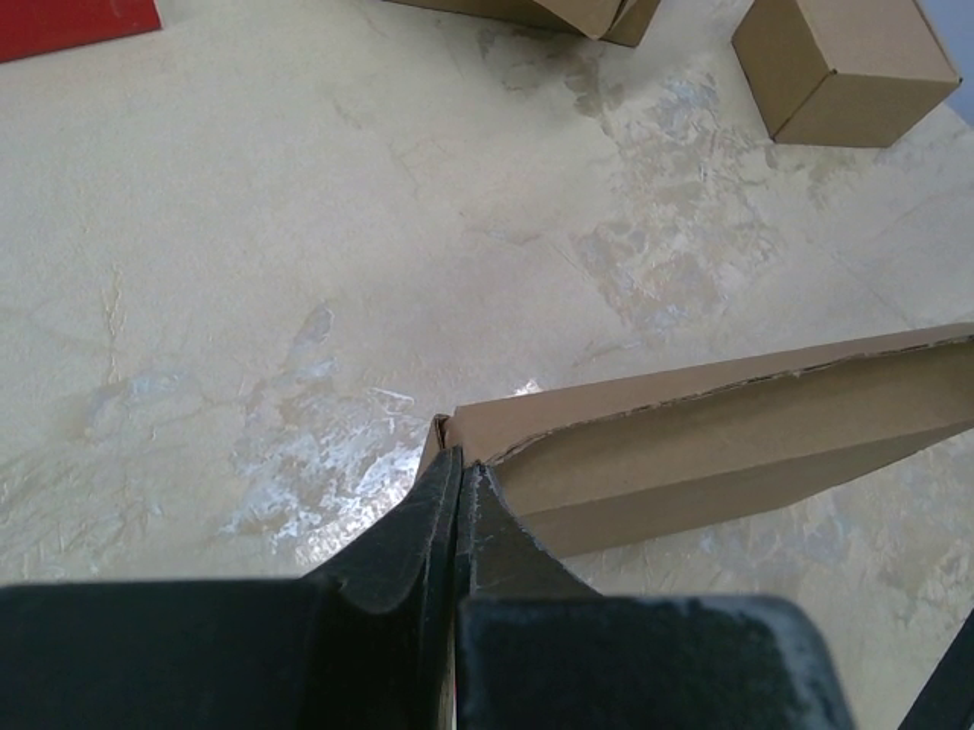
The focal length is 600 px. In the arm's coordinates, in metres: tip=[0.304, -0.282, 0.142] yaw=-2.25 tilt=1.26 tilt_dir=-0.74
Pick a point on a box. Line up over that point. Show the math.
Box: pixel (843, 72)
Where the gripper would land: (420, 540)
Offset right in the picture ≈ 0.249 m
Offset up in the picture ≈ 0.285 m
Picture right, in the arm's axes = (cos(yaw), sin(yaw)) = (cos(-2.25), sin(-2.25)) = (-0.628, -0.778)
Picture up, in the arm's axes = (-sin(yaw), cos(yaw)) = (0.778, -0.628)
Move = offset right × picture right + offset up × picture up = 0.249 × (-0.628, -0.778) + 0.285 × (0.778, -0.628) = (0.065, -0.373) m
New position = tip + move = (0.304, -0.282) + (0.065, -0.373) = (0.369, -0.655) m
Distance to move = √(0.065² + (-0.373)²) = 0.379 m
Lined up before moving (within 0.02 m)? 0.379 ≥ 0.02, so no
